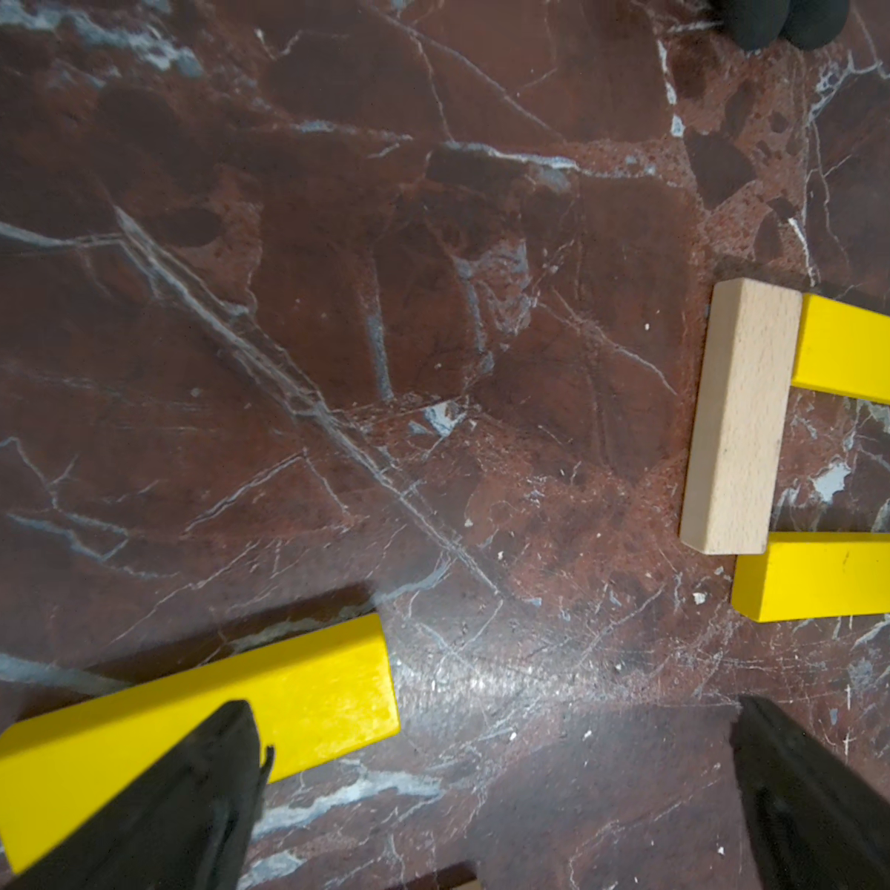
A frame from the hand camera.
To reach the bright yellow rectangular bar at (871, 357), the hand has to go right.
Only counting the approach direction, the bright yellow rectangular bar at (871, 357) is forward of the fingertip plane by 0.122 m.
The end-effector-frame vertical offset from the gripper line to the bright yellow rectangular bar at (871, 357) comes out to 0.029 m up.
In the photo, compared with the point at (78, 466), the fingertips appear lower.
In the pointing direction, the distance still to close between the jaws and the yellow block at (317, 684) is 0.029 m.
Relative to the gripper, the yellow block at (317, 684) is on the left.
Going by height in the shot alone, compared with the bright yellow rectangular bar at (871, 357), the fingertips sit lower.
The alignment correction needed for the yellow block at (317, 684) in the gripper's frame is 0.047 m left and 0.025 m down.
